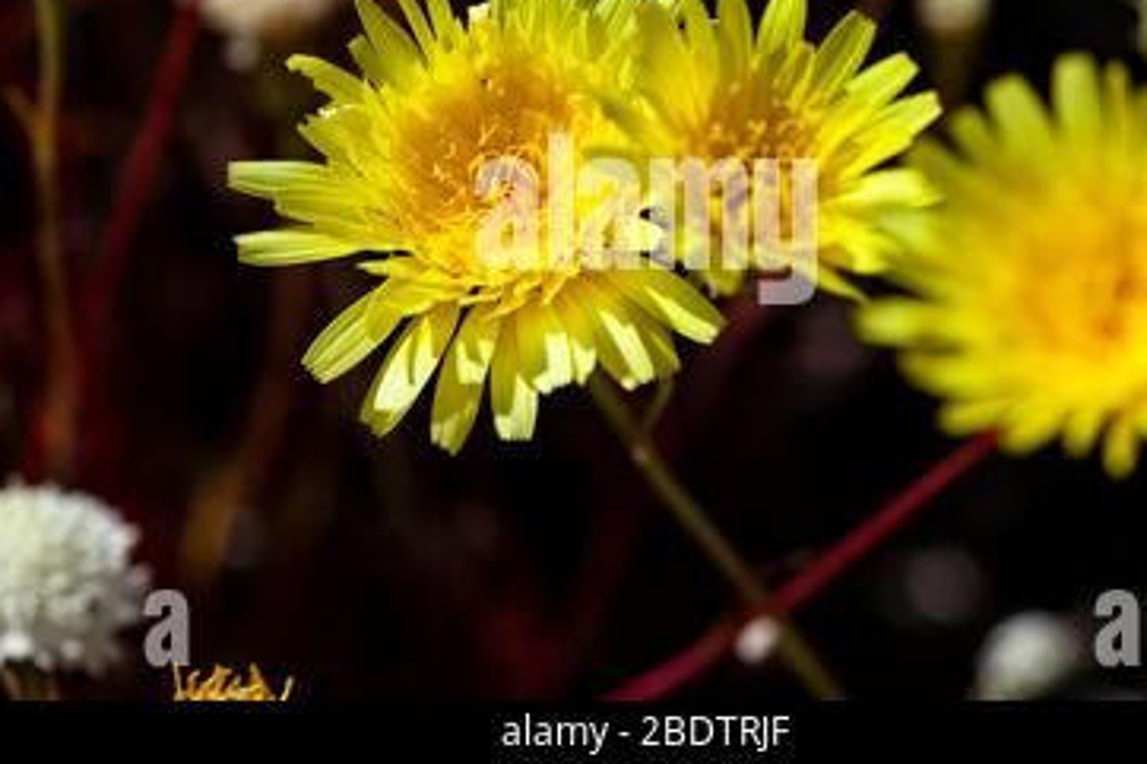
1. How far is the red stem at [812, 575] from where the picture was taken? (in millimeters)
219mm.
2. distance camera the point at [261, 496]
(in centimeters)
27.6cm.
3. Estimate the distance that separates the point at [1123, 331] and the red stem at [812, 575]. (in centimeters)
5.6cm.
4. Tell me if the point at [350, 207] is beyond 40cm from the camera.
No.
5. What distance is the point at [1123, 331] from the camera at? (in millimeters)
168mm.
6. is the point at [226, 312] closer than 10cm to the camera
No.
